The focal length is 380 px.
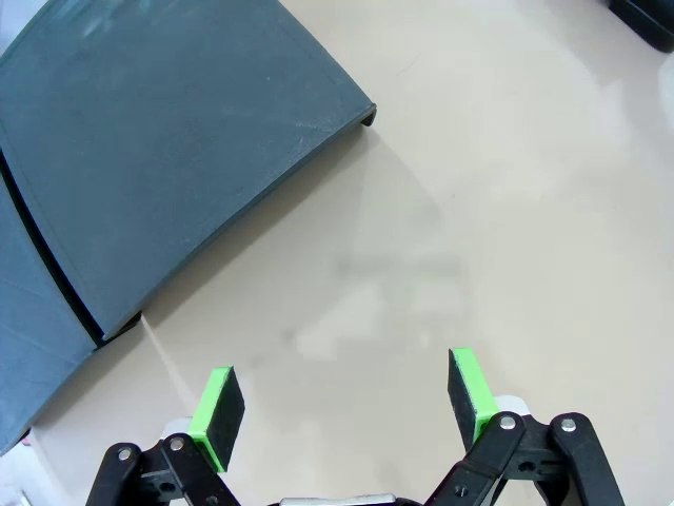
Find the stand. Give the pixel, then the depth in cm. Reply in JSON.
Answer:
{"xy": [159, 137], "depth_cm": 19.8}

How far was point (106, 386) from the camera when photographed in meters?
0.273

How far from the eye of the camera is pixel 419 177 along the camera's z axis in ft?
0.812

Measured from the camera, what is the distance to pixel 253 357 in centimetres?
25.4

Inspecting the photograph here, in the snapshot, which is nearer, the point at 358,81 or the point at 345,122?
the point at 345,122

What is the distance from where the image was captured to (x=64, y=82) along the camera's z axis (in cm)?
19.2

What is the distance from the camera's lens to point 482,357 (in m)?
0.230

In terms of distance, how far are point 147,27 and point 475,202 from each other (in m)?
0.243

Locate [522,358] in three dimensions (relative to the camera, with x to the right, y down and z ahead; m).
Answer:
(0.120, 0.065, 0.225)

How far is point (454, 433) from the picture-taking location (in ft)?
0.746

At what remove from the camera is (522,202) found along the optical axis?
0.769 feet

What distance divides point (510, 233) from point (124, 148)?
24.9 cm

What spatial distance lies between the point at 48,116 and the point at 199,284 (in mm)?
167

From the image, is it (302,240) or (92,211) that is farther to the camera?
(302,240)

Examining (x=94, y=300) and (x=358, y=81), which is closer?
(x=94, y=300)

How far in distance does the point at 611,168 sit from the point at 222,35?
0.277 meters

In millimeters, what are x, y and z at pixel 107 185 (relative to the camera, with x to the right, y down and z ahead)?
(-141, -46, 200)

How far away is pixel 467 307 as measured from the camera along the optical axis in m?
0.235
